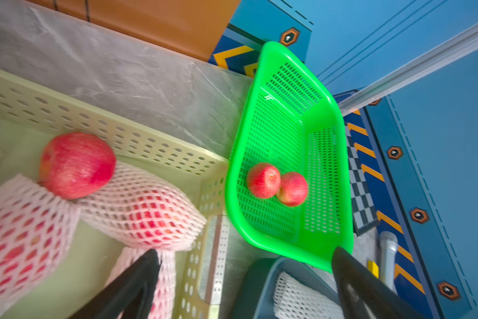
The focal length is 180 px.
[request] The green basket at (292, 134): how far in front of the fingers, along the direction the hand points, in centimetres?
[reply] Approx. 37 cm.
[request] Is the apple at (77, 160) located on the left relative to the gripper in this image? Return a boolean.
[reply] True
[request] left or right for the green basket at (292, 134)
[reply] Right.
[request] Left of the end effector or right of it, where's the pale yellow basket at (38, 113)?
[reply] Left.
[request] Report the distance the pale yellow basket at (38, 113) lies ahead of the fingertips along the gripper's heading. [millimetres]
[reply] Approx. 105 mm.
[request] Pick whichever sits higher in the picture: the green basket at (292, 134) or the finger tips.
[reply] The green basket at (292, 134).
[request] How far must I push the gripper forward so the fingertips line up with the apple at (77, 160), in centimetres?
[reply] Approx. 8 cm.
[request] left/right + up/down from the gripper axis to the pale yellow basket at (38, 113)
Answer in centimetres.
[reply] Left by 20 cm, up by 5 cm.
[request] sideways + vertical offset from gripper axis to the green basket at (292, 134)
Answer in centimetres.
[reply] Right by 12 cm, down by 7 cm.
